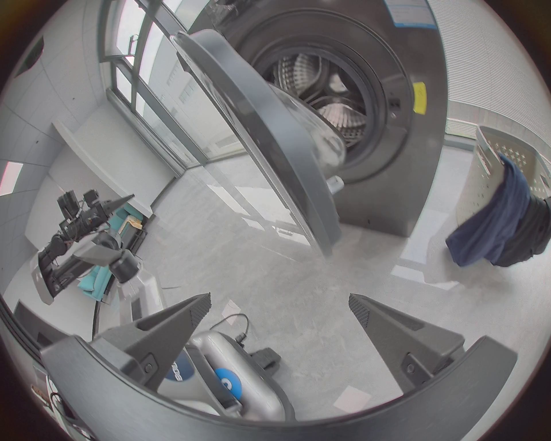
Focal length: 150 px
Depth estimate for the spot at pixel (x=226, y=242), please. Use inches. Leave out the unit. 36.0
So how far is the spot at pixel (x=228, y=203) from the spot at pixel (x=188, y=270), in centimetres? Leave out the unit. 59.6
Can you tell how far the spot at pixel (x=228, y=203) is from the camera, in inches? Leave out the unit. 47.0
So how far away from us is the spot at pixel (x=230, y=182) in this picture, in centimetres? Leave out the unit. 143.3
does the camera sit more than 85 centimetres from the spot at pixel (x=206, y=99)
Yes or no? yes
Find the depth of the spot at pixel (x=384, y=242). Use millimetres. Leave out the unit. 485
